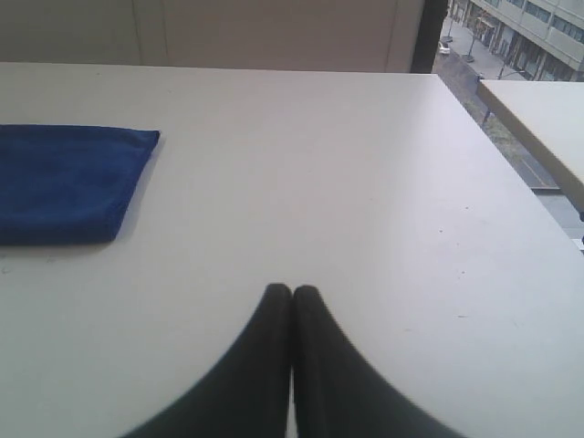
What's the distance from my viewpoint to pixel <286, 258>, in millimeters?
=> 362 mm
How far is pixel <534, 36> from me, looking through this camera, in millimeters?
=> 2299 mm
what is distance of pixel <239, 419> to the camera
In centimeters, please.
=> 6.2 cm
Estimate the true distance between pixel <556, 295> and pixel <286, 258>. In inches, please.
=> 8.1 in
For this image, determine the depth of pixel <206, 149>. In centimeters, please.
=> 49.9 cm
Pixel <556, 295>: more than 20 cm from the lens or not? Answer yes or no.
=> Yes
